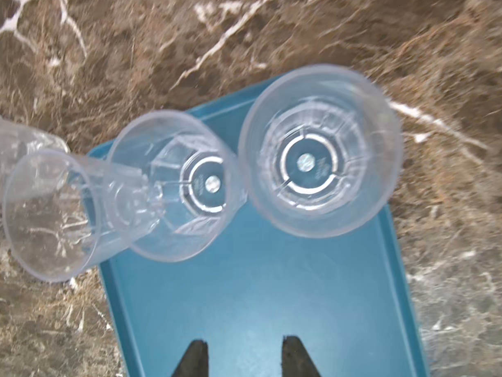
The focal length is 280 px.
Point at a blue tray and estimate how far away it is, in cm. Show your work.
Pixel: (271, 284)
Edge pixels: (129, 375), (412, 307)
Size in pixels = √((412 − 129)² + (375 − 307)²) = 291 px
True size ≈ 27.4 cm
Distance from the camera = focal length × true size ÷ size in pixels = 280 × 27.4 ÷ 291 = 26.4 cm
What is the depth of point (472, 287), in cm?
21.9
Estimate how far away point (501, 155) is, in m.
0.208
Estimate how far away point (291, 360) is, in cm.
8.2
